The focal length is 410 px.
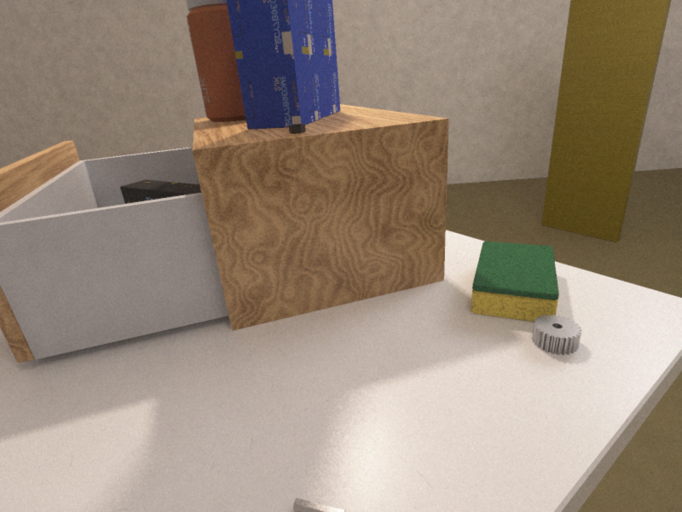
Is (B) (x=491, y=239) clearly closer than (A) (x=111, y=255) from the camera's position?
No

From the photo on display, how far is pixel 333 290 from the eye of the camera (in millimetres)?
403

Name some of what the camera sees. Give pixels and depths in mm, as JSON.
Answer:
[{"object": "gear", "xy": [556, 334], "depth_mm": 316}, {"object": "sponge", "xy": [515, 282], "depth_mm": 365}]

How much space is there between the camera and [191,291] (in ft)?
1.223

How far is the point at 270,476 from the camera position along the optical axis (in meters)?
0.240

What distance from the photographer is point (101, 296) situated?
34.9 centimetres

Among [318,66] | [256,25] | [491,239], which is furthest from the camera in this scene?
[491,239]

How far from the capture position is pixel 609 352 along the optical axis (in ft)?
1.036

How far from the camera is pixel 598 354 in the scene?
0.315 m

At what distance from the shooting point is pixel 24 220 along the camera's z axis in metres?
0.314

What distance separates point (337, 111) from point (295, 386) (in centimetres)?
35.9

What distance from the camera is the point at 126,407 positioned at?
0.991ft

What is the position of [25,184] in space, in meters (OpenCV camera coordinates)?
(-0.308, -0.069, 0.399)

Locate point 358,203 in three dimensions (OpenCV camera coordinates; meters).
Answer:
(0.016, -0.048, 0.377)

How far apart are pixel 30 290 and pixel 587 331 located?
0.459 metres

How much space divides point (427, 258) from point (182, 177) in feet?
1.324

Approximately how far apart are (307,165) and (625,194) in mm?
2035

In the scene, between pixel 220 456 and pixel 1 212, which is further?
pixel 1 212
